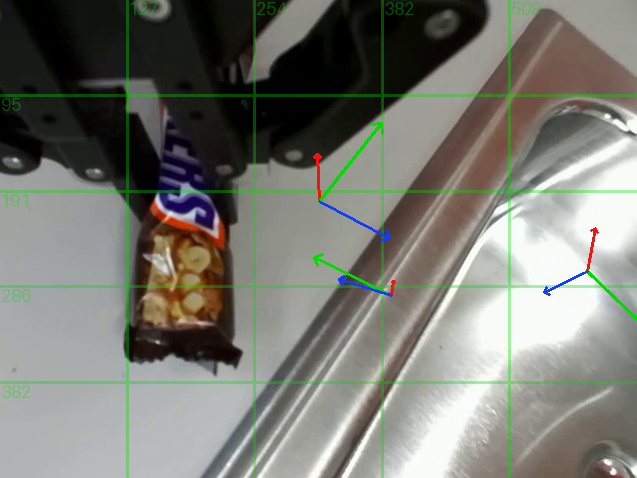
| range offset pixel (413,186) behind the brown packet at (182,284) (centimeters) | 7.7 |
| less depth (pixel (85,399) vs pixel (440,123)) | pixel (85,399) |
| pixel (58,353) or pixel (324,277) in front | pixel (58,353) |
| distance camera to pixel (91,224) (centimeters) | 16.3 |
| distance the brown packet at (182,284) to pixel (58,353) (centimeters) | 4.8 |
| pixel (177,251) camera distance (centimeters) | 14.2 |
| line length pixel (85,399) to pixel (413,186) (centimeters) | 15.2 |
